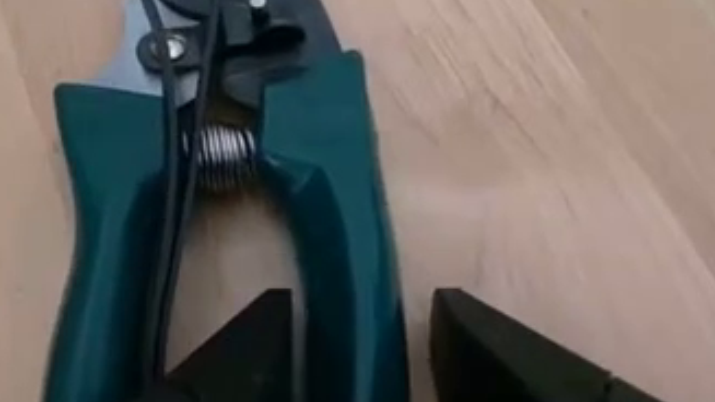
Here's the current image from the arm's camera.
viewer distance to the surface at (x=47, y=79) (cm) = 10.1
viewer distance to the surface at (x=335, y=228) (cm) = 9.0
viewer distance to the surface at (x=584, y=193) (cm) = 10.4
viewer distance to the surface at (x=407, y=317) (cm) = 9.7
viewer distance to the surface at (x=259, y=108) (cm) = 9.8
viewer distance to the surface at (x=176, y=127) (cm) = 9.3
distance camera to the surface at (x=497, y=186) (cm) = 10.3
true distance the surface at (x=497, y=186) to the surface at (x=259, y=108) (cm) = 3.6
